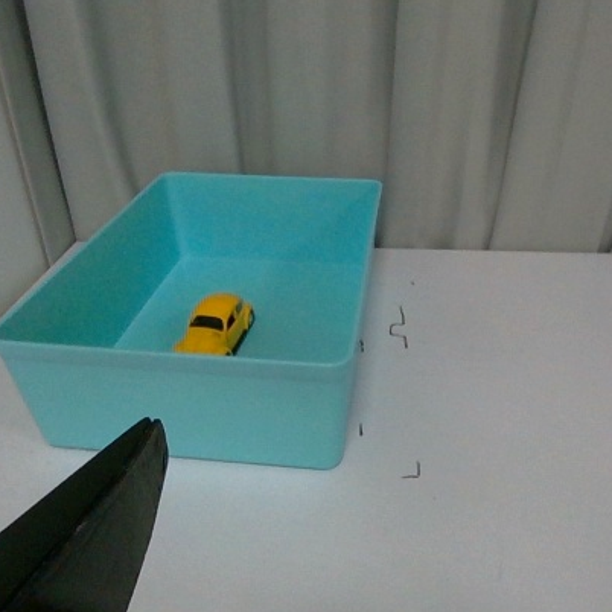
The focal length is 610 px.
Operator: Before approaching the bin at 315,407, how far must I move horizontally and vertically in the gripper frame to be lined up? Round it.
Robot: 3 cm left, 18 cm down
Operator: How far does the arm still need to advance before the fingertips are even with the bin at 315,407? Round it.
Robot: 21 cm
